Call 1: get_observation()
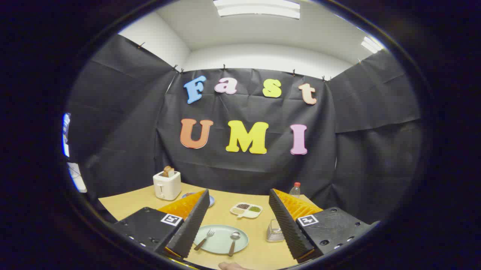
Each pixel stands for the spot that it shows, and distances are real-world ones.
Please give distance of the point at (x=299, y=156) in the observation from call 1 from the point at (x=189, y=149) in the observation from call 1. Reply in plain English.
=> It comes to 0.965m.
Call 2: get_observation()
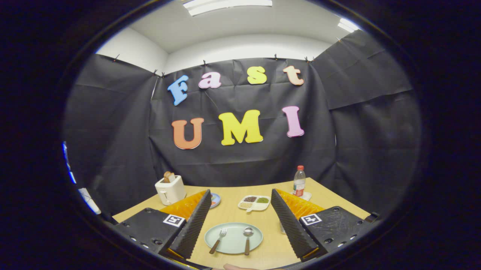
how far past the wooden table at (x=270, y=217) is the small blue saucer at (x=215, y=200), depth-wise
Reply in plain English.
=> The small blue saucer at (x=215, y=200) is 0.184m farther back.
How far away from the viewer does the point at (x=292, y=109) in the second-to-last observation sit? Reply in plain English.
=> Estimated at 1.048m.
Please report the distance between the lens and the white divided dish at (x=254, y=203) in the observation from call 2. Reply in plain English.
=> Around 0.539m.
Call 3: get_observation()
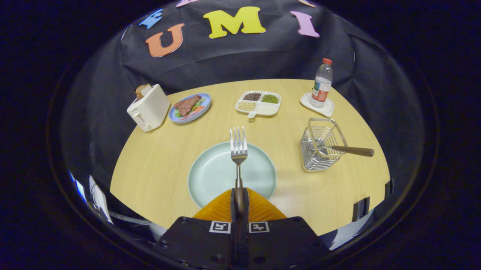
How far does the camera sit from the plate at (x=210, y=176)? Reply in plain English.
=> Approximately 0.260m.
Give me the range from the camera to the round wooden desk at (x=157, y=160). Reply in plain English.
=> About 0.317m from the camera.
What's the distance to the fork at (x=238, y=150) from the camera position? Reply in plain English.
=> The fork at (x=238, y=150) sits about 0.165m away.
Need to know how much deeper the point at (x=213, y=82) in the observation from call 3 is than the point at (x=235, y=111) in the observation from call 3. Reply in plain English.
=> Looks like 0.289m.
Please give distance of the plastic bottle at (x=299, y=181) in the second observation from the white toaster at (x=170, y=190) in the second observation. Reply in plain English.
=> Approximately 0.638m.
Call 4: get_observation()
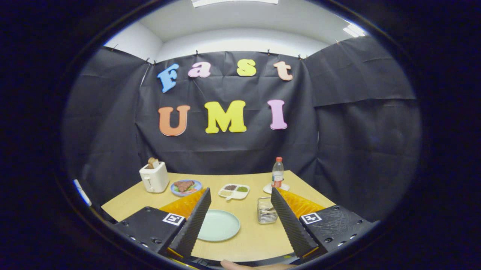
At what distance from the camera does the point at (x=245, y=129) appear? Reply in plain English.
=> I'd say 1.026m.
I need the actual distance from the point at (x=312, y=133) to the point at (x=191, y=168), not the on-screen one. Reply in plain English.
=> I get 1.165m.
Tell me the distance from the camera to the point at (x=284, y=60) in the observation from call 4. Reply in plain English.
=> Roughly 1.050m from the viewpoint.
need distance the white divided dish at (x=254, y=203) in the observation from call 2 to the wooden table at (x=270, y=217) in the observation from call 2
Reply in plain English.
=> Around 0.154m, point to point.
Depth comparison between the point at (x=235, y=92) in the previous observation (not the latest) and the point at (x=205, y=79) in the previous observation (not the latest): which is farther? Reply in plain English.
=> The point at (x=205, y=79) in the previous observation (not the latest) is further.
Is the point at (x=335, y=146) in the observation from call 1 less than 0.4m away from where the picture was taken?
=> No.
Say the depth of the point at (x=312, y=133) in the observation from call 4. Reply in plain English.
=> Around 1.028m.
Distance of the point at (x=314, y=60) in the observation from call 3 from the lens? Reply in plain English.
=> It's about 0.534m away.
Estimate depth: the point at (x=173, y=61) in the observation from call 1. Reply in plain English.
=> Depth: 0.989m.
